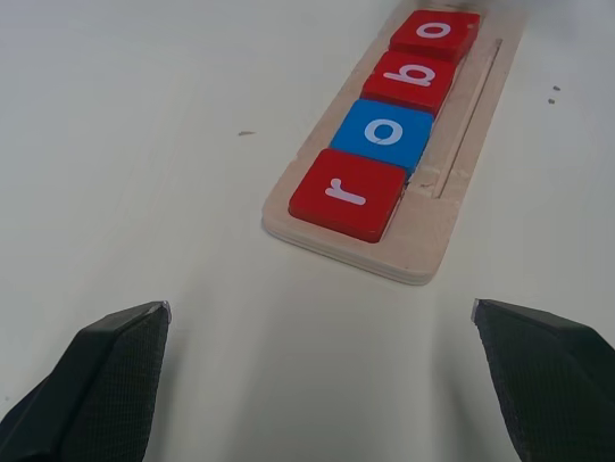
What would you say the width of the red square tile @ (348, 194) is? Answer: 3.2 cm
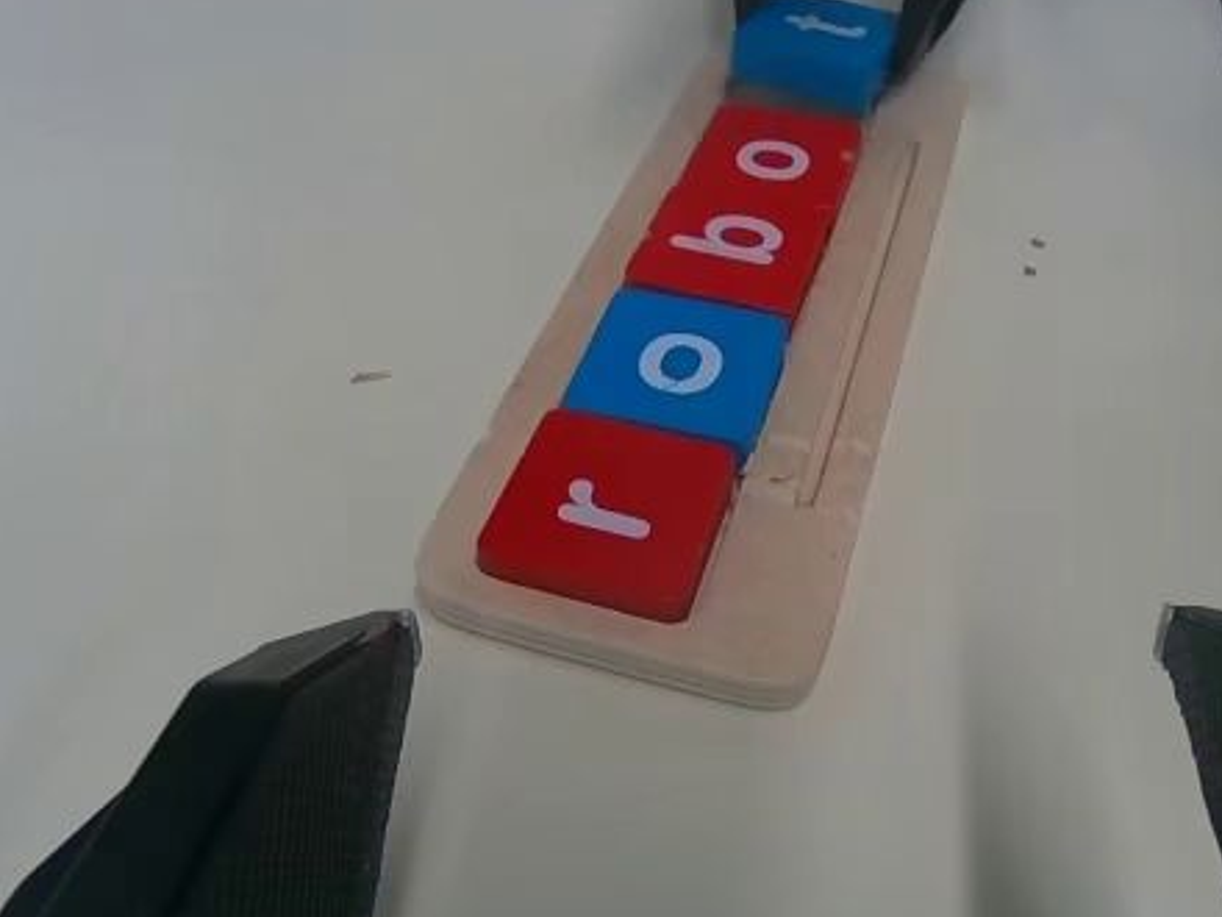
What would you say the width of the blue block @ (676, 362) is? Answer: 3.2 cm
